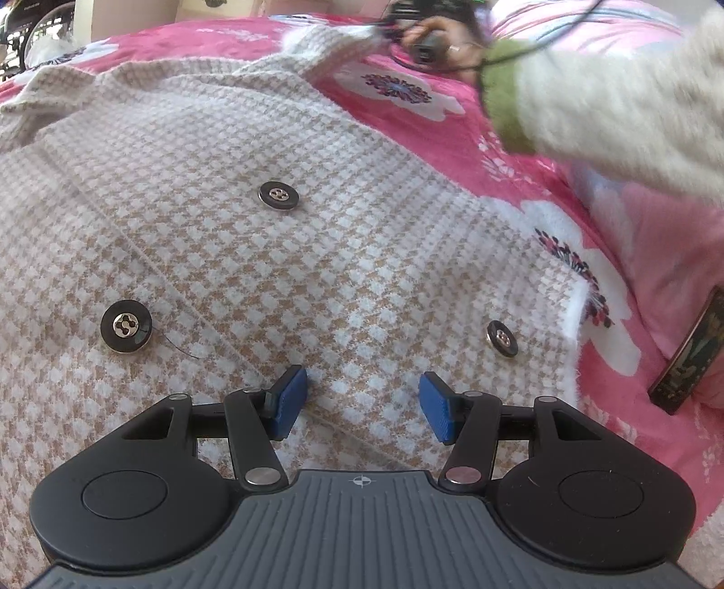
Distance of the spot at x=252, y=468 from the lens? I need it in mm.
63 mm
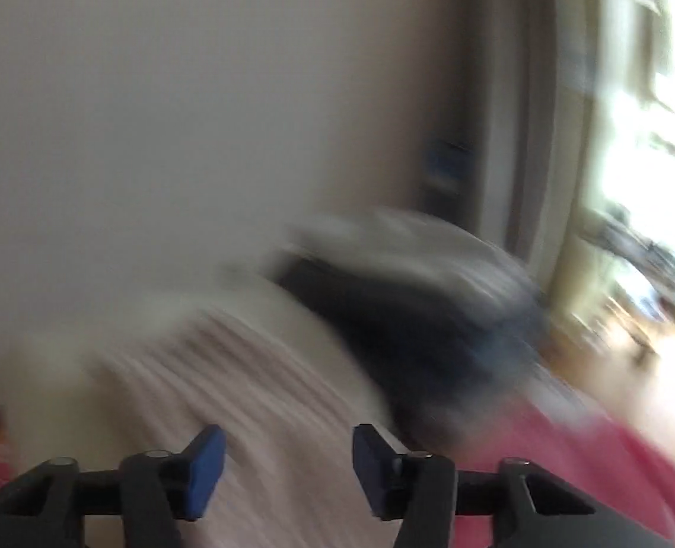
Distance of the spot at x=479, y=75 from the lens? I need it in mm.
1210 mm
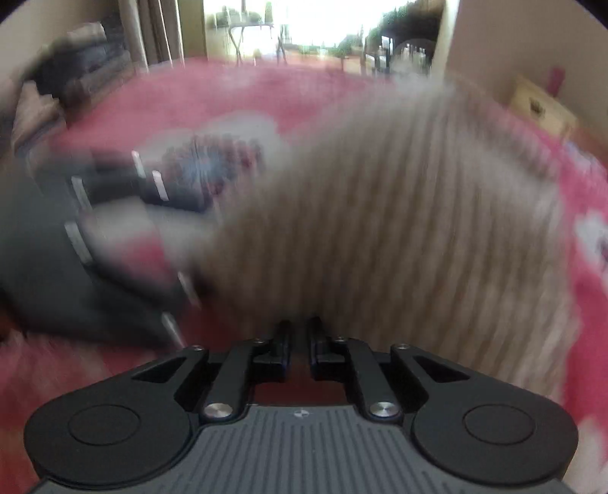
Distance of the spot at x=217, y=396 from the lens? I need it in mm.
61 mm
